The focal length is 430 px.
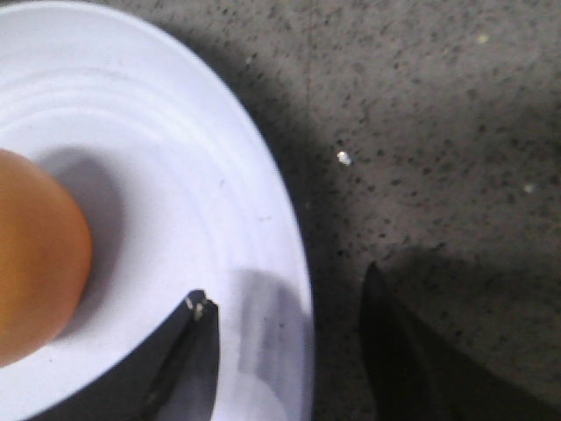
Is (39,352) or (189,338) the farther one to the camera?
(39,352)

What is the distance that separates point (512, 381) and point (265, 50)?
0.431 ft

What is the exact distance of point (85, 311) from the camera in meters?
0.17

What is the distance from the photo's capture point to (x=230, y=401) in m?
0.13

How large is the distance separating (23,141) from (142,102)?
0.203 ft

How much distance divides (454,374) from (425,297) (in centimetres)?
5.9

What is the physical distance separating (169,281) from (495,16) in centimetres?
13.9

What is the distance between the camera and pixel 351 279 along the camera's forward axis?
13.7 centimetres

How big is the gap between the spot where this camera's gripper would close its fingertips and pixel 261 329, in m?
0.02

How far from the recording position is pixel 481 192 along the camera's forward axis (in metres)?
0.13

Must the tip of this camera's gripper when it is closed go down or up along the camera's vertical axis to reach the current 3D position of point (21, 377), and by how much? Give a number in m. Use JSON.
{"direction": "down", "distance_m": 0.037}

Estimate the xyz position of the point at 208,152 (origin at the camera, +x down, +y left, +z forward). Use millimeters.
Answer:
(-16, 23, 144)

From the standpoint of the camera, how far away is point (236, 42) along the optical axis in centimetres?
16.3

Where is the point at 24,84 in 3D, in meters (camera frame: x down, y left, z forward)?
(-0.046, 0.102, 0.175)

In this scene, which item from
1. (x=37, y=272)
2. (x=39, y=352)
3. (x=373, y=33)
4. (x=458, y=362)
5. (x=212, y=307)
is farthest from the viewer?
(x=39, y=352)

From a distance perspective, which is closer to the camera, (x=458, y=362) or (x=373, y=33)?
(x=458, y=362)

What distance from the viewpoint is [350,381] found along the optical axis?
0.13 m

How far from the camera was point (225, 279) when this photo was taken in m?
0.14

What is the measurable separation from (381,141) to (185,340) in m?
0.09

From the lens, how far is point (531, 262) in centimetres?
12.2

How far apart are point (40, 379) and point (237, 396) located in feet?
0.28

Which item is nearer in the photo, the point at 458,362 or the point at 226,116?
the point at 458,362

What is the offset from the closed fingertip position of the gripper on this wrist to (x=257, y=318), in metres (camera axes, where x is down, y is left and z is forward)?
(0.004, 0.009, 0.016)

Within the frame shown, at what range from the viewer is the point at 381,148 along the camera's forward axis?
140 mm

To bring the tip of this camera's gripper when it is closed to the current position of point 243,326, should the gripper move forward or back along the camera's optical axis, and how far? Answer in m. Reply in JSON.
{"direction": "forward", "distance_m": 0.020}

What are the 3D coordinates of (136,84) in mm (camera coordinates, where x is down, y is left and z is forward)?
(-41, 50, 155)

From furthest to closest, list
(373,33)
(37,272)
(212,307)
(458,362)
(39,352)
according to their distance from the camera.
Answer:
(39,352), (373,33), (37,272), (212,307), (458,362)
